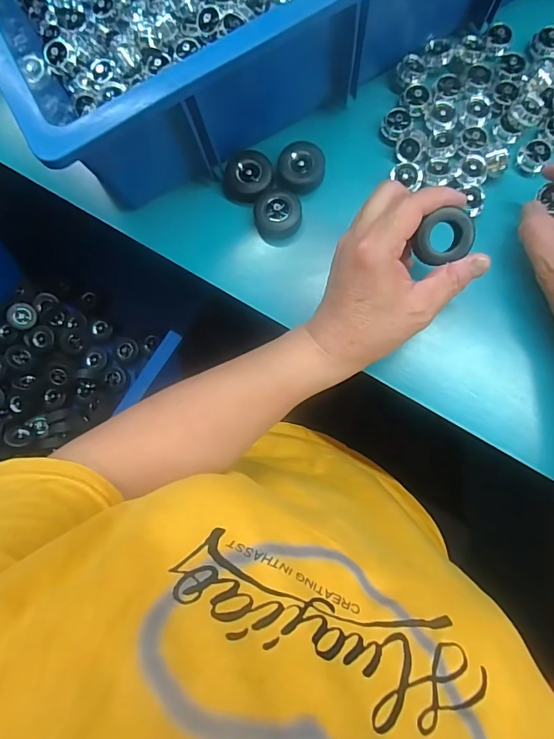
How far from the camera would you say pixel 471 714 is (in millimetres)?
177

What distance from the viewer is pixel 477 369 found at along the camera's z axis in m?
0.329

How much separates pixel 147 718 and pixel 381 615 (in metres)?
0.112

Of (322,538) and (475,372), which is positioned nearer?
(322,538)

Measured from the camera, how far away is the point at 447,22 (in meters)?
0.356

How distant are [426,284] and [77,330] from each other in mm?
491

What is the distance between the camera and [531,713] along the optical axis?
0.194 metres

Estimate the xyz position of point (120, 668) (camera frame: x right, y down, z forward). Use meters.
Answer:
(-0.055, 0.104, 0.152)

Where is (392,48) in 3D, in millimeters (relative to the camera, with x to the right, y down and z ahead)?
(93, -257, 349)

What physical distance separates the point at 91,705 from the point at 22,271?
60.2cm

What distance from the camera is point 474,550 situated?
0.478 metres

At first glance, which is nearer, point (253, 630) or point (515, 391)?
point (253, 630)

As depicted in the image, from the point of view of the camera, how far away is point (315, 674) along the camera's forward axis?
0.170m

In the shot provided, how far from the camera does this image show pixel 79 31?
37.7 cm

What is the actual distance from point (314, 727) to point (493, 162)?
37.0cm

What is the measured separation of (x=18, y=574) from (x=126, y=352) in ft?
1.460

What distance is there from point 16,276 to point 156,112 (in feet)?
1.461

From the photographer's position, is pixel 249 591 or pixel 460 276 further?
pixel 460 276

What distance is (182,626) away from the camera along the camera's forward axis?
168 mm

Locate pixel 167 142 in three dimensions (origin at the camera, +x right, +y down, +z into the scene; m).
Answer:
(-0.077, -0.161, 0.308)

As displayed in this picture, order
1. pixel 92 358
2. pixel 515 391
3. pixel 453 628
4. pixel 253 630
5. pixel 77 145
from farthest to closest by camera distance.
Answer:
pixel 92 358 → pixel 515 391 → pixel 77 145 → pixel 453 628 → pixel 253 630

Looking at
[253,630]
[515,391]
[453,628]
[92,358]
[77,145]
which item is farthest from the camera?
[92,358]

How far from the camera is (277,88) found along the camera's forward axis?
0.349m
